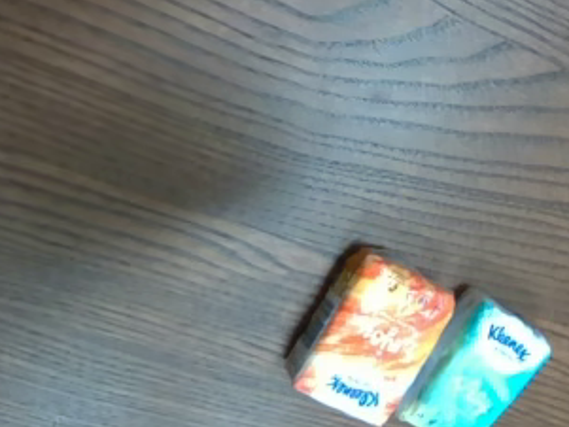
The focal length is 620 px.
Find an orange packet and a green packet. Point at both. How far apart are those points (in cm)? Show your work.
Orange packet: pixel (380, 316), depth ≈ 28.4 cm
Green packet: pixel (490, 356), depth ≈ 29.8 cm
Gap in the image plane ≈ 5.9 cm
Depth gap = 29.8 - 28.4 = 1.4 cm
Distance = sqrt(gap in the image plane^2 + depth gap^2) = sqrt(5.9^2 + 1.4^2) = 6.1 cm
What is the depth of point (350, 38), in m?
0.269
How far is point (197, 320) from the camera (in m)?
0.298
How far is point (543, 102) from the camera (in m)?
0.294
